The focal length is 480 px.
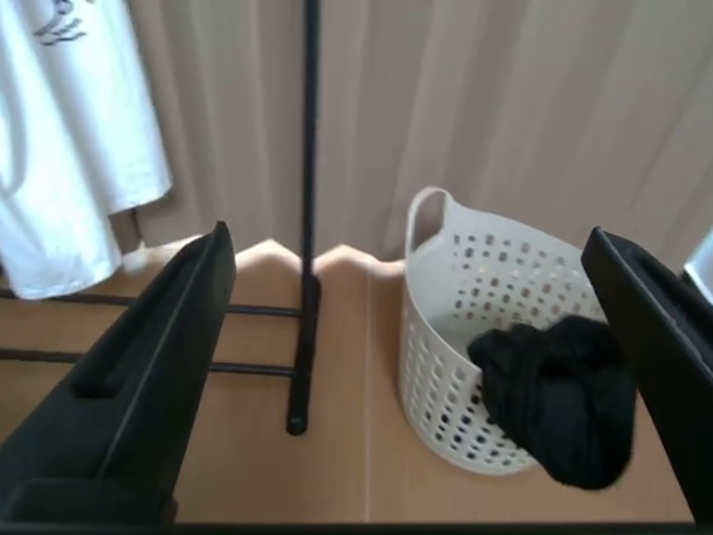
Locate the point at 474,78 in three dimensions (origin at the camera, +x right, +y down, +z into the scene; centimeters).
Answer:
(23.0, -36.7, 91.6)

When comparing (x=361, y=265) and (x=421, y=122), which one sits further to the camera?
(x=361, y=265)

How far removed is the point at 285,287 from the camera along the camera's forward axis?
115.9cm

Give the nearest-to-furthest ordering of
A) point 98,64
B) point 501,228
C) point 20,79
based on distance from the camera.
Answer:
point 20,79, point 98,64, point 501,228

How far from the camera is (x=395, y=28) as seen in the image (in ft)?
2.844

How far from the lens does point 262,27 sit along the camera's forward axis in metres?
0.877

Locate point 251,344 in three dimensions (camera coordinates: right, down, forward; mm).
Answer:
(-220, 162, 1020)

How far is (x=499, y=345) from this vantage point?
0.635 m

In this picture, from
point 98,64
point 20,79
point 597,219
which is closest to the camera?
point 20,79

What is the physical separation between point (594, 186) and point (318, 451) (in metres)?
0.822

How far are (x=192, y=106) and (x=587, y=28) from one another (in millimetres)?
755

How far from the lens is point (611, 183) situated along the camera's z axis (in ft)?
3.467

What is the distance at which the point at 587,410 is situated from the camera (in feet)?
1.892

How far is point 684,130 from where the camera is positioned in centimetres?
96.1

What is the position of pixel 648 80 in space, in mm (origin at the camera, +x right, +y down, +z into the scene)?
(568, -363, 899)

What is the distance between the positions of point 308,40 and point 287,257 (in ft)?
2.211

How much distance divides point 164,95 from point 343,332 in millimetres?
605

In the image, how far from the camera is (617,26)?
0.835 m

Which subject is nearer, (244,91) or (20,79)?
(20,79)

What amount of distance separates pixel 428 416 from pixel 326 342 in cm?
32.0

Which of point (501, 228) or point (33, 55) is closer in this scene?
point (33, 55)

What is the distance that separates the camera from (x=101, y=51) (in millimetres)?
701

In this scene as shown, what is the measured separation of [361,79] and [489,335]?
564mm
